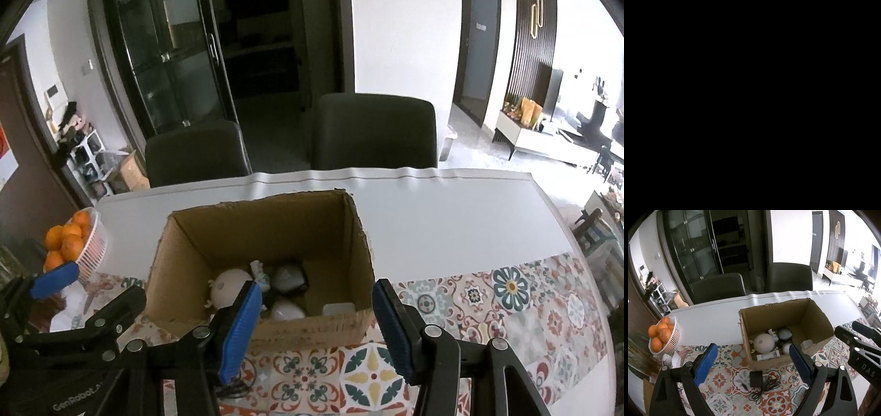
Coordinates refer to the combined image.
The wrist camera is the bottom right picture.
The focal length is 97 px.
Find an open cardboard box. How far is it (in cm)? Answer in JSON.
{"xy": [815, 311], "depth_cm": 26.6}
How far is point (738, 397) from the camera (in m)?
0.234
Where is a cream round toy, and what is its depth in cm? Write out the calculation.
Position in the image: (764, 342)
Edge pixels: (753, 345), (774, 341)
Span in pixels = √((774 − 753)² + (345 − 341)²) = 21 px
Real span ≈ 7.2 cm
Depth = focal length × real span ÷ span in pixels = 97 × 7.2 ÷ 21 = 33.3 cm
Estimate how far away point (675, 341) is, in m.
0.350
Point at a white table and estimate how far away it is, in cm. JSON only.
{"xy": [710, 319], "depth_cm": 46.6}
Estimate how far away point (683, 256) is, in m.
0.958
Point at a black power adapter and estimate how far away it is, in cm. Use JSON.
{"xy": [755, 379], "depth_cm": 25.2}
